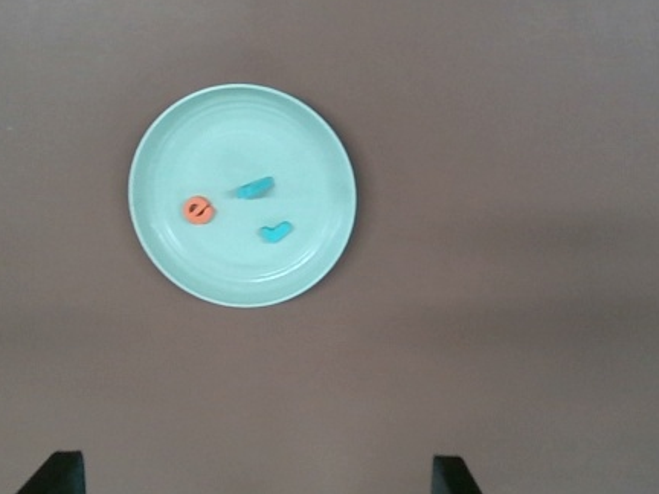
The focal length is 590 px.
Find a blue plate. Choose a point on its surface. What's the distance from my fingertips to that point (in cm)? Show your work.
Where the fingertips would meet: at (263, 468), depth ~ 16.4 cm
Blue plate: at (229, 136), depth ~ 51.8 cm
Ahead = object depth - fingertip depth = 51.8 - 16.4 = 35.4 cm
Right of the fingertips ~ -5.3 cm
Down from the fingertips ~ -16.3 cm
Straight-line distance = sqrt(ahead**2 + right**2 + down**2) = sqrt(35.4**2 + (-5.3)**2 + (-16.3)**2) = 39.3 cm
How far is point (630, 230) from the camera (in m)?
0.529
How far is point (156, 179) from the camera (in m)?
0.528
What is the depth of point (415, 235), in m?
0.540
